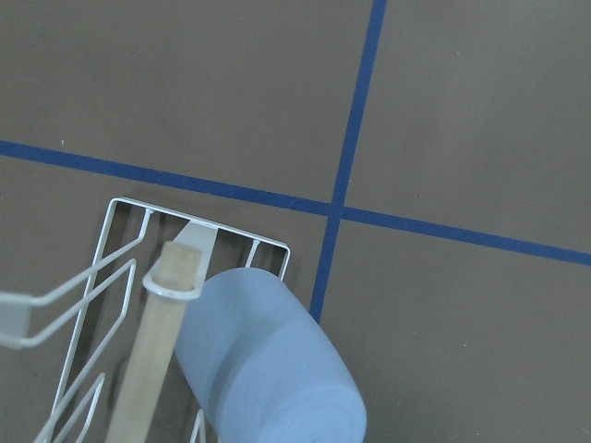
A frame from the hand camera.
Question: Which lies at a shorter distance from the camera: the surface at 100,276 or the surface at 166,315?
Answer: The surface at 166,315.

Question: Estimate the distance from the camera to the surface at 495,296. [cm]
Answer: 35.4cm.

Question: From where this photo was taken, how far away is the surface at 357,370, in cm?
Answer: 34.9cm.

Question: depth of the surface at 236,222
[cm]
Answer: 32.2cm.

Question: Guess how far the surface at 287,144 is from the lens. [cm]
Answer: 31.9cm.

